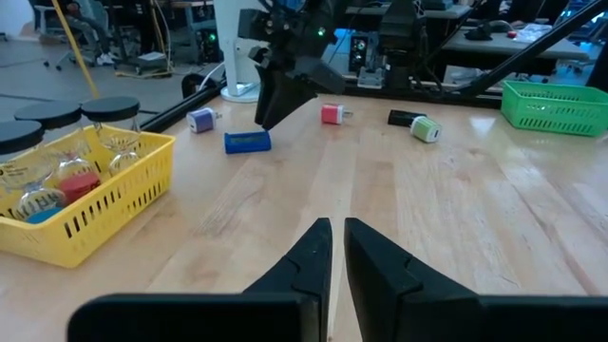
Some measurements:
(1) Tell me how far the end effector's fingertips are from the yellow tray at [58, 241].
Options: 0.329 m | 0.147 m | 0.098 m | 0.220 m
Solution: 0.220 m
